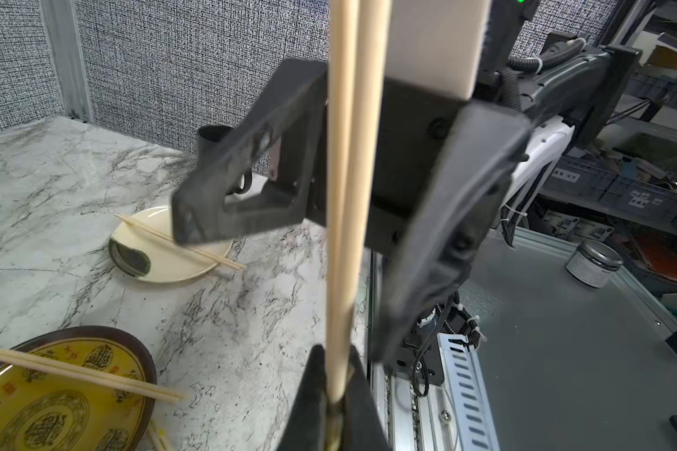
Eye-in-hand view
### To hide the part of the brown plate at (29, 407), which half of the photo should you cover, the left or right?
left

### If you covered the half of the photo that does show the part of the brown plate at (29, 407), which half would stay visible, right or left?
right

